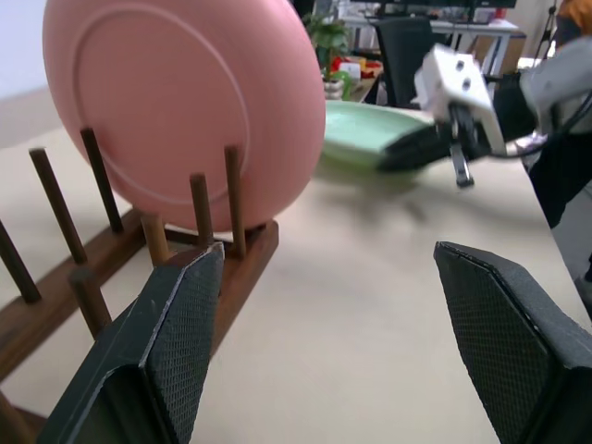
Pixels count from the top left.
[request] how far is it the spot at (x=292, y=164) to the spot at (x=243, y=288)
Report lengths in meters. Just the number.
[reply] 0.084
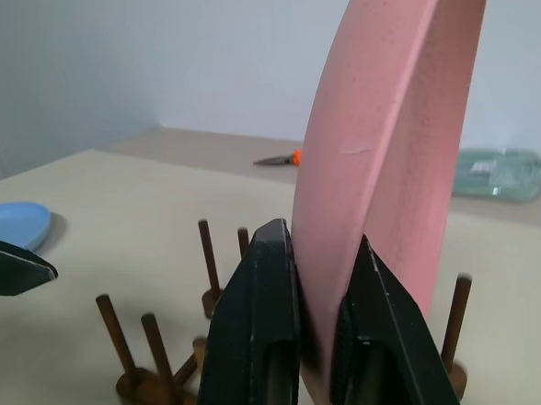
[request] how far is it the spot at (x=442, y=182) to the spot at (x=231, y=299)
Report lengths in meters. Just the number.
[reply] 0.164
